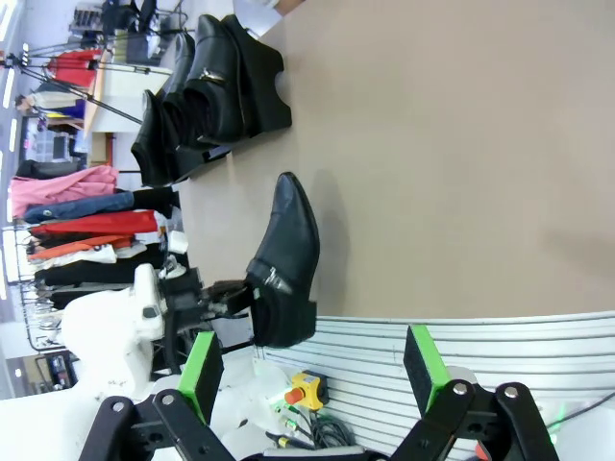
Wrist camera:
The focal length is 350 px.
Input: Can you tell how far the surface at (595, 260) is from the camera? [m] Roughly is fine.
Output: The surface at (595, 260) sits about 0.29m away.
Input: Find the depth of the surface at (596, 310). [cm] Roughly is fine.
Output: 29cm from the camera.
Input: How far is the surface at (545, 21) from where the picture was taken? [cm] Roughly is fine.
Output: 29cm or so.
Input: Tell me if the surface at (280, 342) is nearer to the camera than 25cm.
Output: nope
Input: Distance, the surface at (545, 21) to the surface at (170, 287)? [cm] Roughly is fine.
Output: Just about 62cm.
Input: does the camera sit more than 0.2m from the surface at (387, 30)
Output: yep
